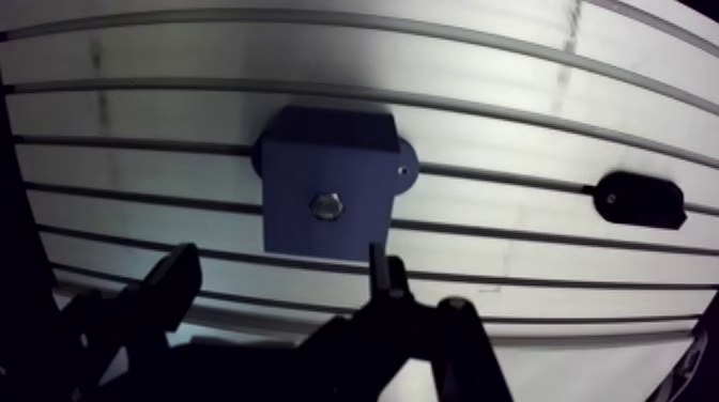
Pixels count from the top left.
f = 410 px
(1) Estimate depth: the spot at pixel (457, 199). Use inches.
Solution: Approximately 12.1 in.
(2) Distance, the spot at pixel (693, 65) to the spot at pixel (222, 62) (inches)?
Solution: Approximately 14.6 in.
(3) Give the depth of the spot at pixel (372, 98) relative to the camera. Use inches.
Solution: Approximately 10.8 in.
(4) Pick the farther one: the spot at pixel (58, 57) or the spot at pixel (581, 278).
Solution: The spot at pixel (581, 278).
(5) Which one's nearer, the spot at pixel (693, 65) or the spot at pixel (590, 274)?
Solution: The spot at pixel (693, 65).
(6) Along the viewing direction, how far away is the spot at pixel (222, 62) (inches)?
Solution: Approximately 10.1 in.
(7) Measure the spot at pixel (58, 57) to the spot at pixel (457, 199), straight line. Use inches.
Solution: Approximately 13.5 in.
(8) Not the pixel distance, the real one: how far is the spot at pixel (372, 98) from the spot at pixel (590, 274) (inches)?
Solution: Approximately 10.4 in.
